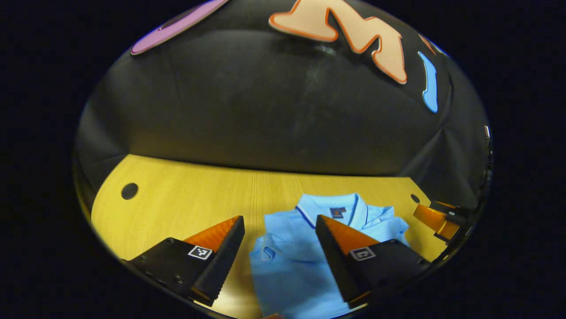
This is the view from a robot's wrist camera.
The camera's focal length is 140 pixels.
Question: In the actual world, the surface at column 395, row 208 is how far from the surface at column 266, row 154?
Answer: 14.4 inches

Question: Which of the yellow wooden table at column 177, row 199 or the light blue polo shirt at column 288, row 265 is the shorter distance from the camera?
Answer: The light blue polo shirt

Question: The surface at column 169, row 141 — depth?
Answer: 8.5 inches

